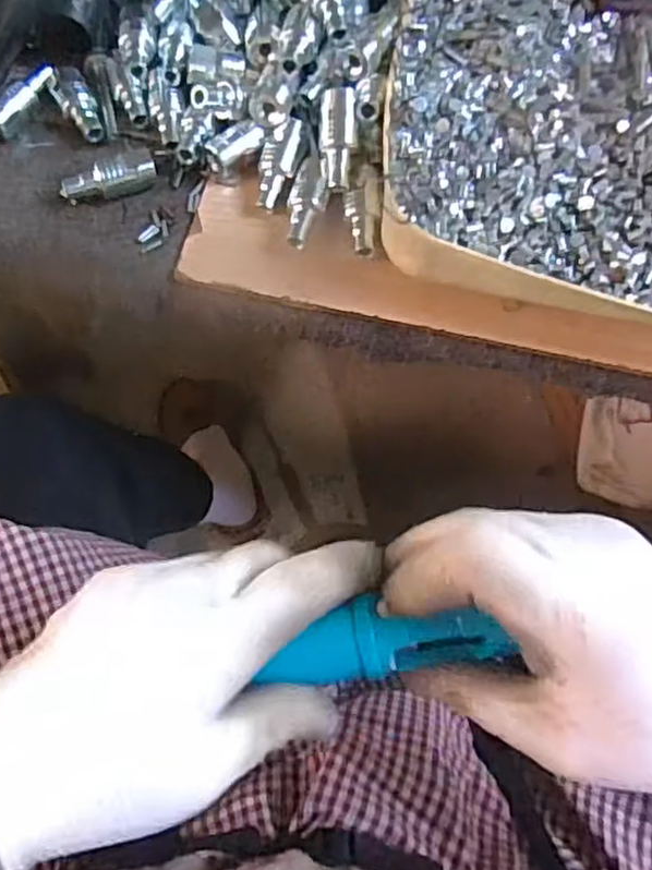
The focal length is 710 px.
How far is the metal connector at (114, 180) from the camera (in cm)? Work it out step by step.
Edges: (58, 191), (157, 166)
True span ~ 5.8 cm
Span in pixels = sqrt((157 - 58)**2 + (191 - 166)**2) = 102 px
Distance from the camera = focal length * true span / span in pixels = 710 * 5.8 / 102 = 40.4 cm
